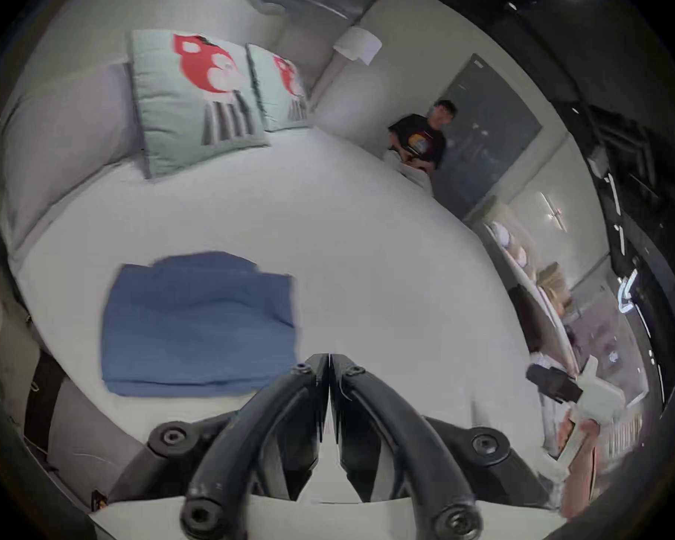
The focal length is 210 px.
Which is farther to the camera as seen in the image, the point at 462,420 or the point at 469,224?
the point at 469,224

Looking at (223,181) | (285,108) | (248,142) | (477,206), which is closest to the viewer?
(223,181)

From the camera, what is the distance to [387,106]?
207.4 cm

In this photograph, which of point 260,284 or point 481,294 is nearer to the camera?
point 260,284

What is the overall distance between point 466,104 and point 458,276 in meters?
2.714

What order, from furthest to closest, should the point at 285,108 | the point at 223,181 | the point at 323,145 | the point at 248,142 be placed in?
the point at 323,145 > the point at 285,108 > the point at 248,142 > the point at 223,181

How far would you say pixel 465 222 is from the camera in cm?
292.2

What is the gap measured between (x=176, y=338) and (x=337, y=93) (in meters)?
2.938

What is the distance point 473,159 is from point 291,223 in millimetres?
3093

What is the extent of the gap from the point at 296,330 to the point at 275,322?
0.102 feet

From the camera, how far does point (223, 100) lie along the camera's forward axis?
1.128 ft

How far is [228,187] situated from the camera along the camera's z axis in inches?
15.02

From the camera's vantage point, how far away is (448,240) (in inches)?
34.48

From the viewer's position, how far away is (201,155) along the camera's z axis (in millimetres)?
356

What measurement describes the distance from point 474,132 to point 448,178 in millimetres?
786

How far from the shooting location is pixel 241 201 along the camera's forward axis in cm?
37.5

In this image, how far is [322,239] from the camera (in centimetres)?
42.6

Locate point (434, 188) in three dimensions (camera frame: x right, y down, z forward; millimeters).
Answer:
(1414, -1188, 2730)

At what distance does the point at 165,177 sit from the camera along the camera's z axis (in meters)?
0.303

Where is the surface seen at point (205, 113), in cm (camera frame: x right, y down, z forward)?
(-28.6, -33.9, 31.5)

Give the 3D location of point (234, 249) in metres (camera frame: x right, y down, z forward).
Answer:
(-0.160, -0.032, 0.305)

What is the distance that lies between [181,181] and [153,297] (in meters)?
0.265

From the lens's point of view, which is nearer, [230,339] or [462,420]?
[230,339]
